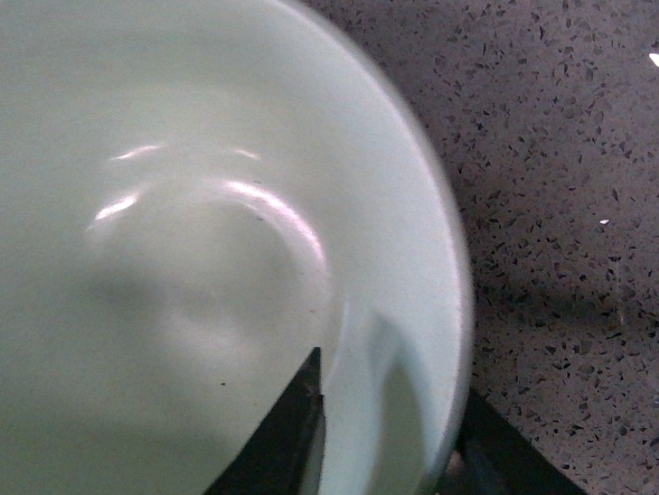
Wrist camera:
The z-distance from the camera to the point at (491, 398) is 123 mm.
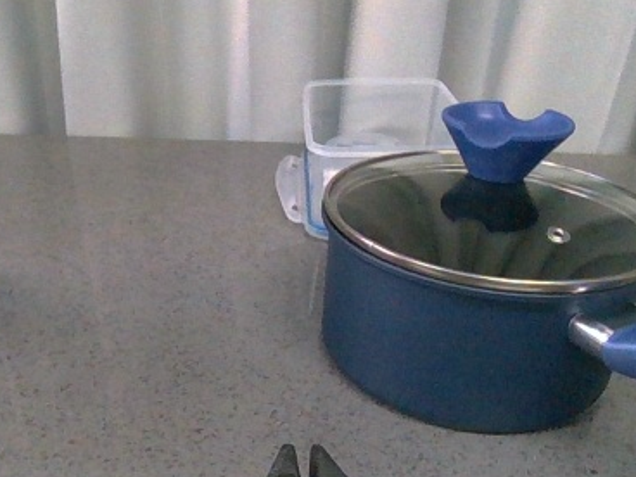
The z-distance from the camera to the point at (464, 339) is 322 mm.
